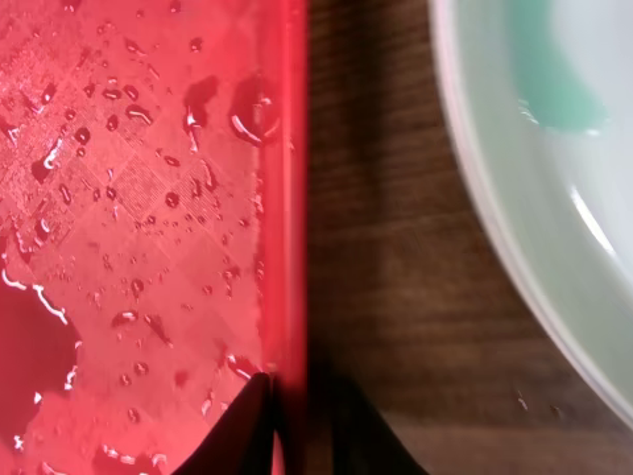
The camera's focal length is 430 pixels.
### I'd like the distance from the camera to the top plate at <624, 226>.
3.0 in.

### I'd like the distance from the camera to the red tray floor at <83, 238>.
4.0 in.

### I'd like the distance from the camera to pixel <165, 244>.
3.9 in.

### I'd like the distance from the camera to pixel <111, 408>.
4.1 in.

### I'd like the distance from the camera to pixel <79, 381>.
4.2 in.

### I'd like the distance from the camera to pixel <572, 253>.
3.1 in.

